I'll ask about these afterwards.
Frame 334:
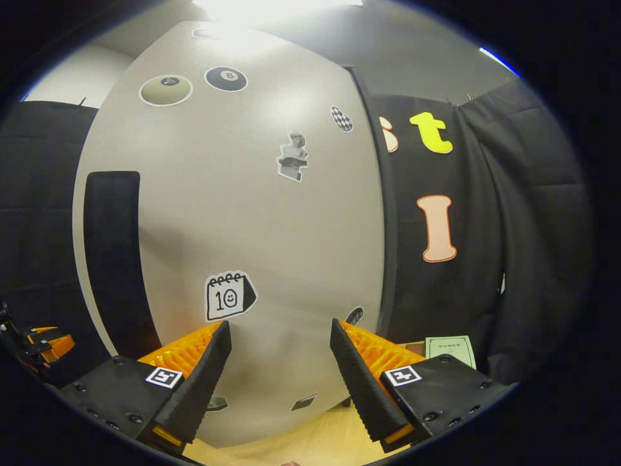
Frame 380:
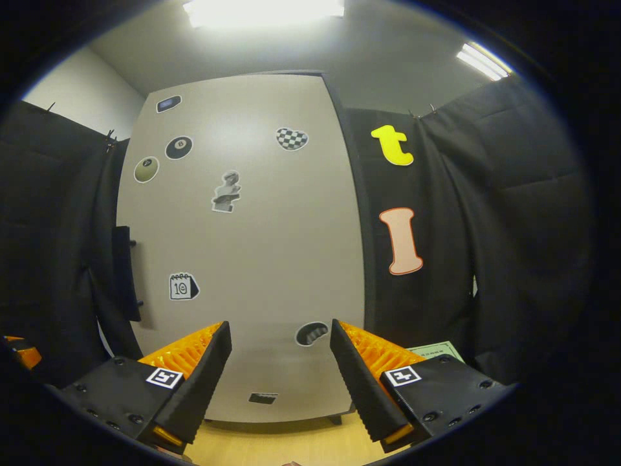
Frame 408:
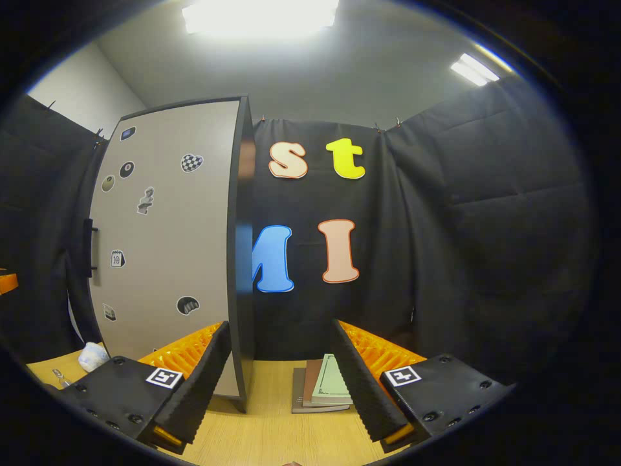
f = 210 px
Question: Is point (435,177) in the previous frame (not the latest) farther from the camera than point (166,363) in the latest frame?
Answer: Yes.

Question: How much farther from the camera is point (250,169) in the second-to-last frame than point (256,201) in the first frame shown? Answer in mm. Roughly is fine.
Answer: 102

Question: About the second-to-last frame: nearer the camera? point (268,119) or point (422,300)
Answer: point (268,119)

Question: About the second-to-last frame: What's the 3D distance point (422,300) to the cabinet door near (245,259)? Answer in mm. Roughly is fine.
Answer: 755

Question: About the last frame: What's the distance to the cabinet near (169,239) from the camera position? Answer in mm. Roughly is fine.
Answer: 321

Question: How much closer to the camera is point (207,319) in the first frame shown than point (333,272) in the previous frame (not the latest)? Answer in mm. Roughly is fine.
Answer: 139

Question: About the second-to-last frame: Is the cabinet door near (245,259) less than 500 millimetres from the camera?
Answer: Yes.

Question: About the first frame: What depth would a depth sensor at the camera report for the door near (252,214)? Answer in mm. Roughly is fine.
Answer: 153

